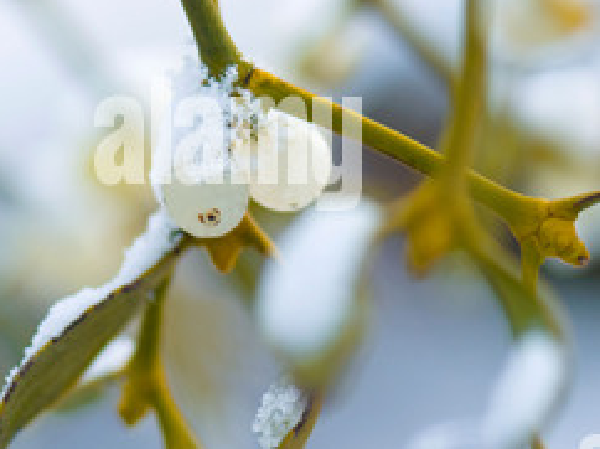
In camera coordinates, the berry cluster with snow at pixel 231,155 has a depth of 15.8 cm.
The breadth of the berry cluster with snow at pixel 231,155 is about 1.6 cm.
